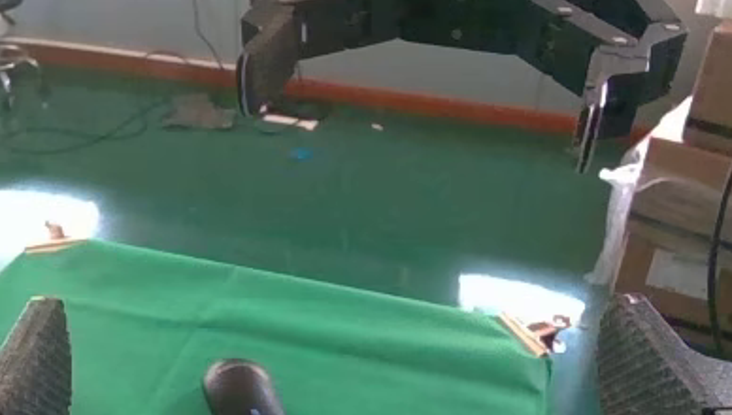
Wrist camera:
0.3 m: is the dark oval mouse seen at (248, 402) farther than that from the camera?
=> yes
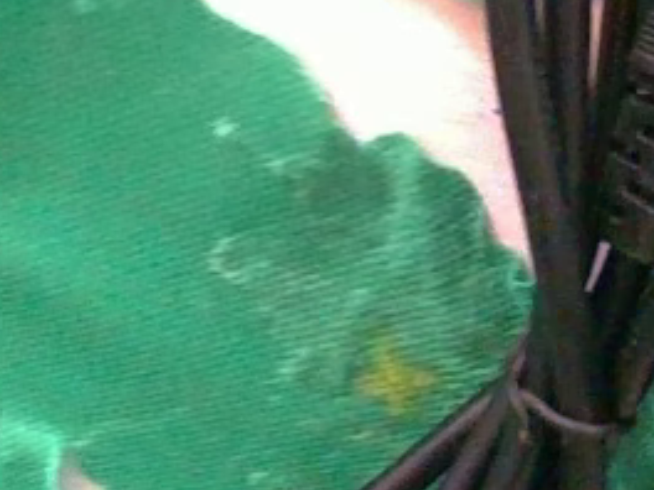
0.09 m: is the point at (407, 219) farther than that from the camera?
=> yes
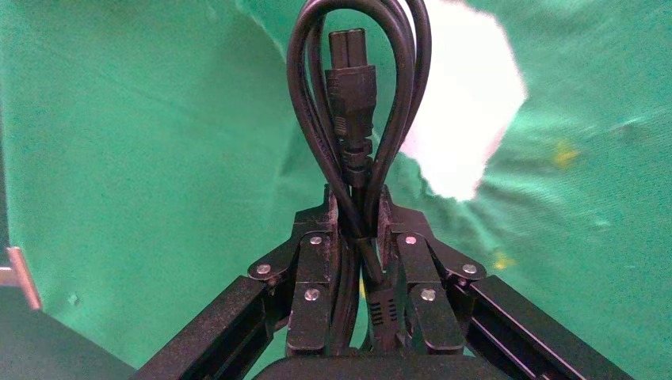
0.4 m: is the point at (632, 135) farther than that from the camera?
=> no
